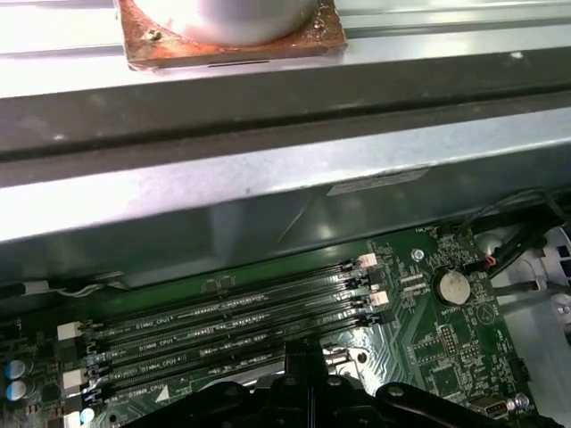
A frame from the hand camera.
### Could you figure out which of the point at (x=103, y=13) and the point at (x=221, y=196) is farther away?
point at (x=103, y=13)

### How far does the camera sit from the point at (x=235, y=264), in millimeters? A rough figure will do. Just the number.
189

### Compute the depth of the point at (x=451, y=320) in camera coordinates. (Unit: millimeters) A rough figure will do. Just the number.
208

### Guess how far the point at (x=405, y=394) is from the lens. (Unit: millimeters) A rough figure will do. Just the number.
105

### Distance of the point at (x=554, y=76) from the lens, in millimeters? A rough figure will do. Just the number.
63

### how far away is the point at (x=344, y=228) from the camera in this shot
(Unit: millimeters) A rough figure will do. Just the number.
165

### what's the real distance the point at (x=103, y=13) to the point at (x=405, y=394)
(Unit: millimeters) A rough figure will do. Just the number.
288

